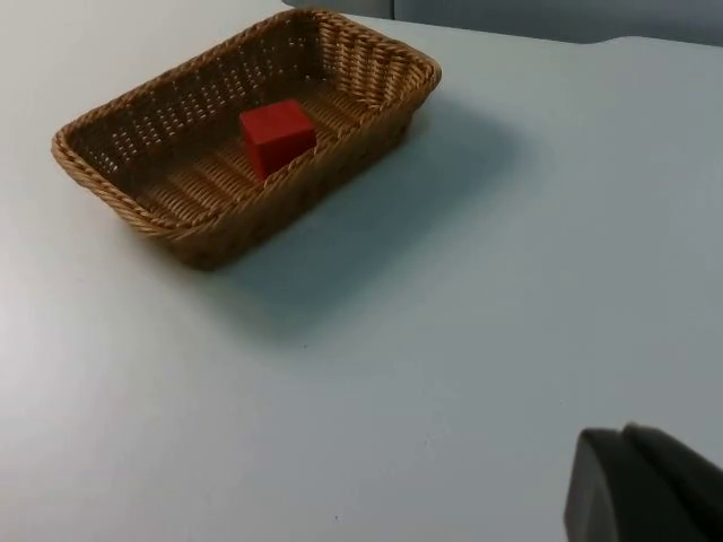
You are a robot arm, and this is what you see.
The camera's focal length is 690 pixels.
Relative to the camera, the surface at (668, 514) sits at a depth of 8.9 cm.
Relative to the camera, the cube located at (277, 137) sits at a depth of 55.1 cm.
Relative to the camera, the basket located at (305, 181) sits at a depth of 53.2 cm.
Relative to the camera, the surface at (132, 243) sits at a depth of 55.1 cm.
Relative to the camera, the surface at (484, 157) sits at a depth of 59.7 cm.
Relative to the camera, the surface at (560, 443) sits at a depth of 41.3 cm.
